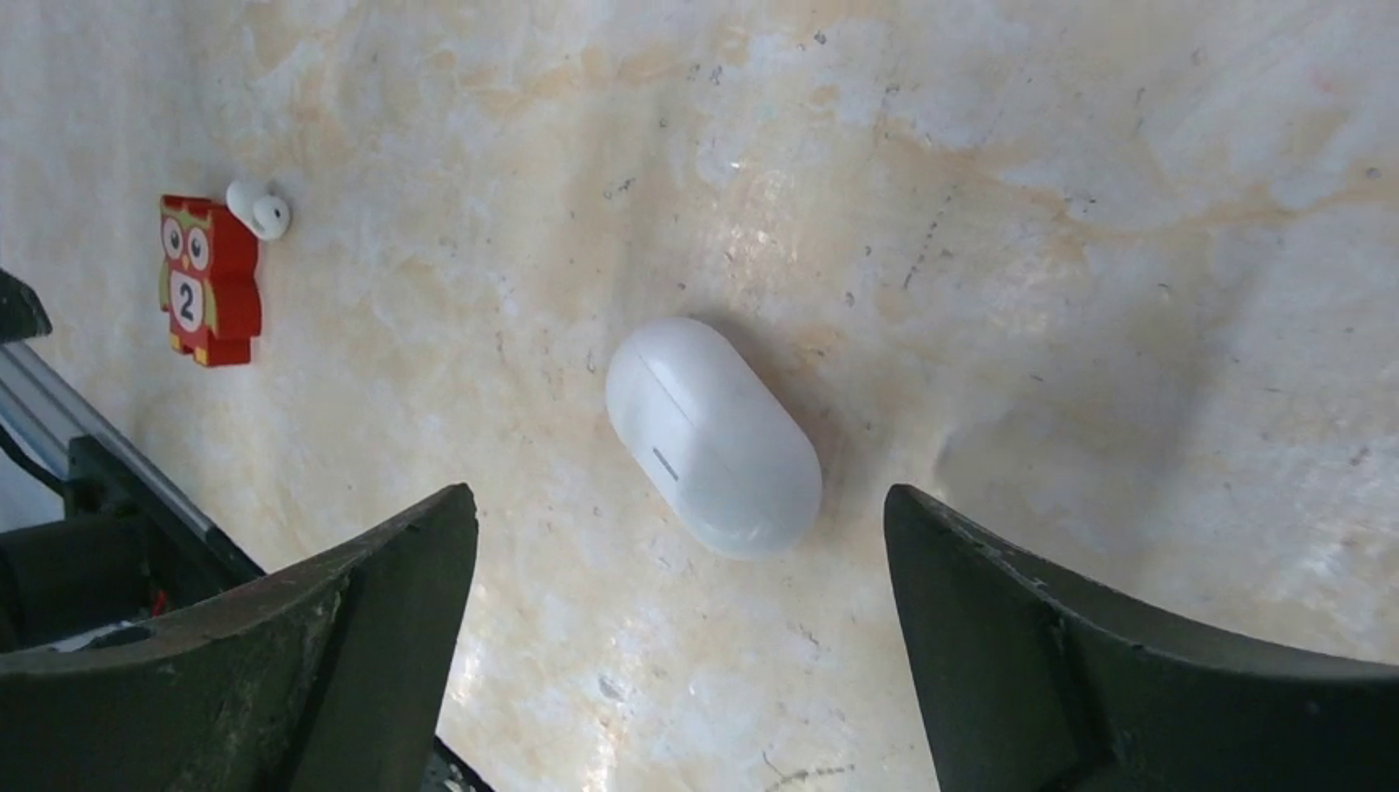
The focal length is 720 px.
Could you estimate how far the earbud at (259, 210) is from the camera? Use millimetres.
That's 284 mm.
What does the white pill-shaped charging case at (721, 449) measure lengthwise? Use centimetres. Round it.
7 cm end to end.
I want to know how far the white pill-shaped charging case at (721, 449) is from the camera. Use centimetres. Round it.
Maybe 17 cm.
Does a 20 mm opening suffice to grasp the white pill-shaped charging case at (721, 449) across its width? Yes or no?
No
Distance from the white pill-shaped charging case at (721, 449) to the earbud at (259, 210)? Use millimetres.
Just about 232 mm.
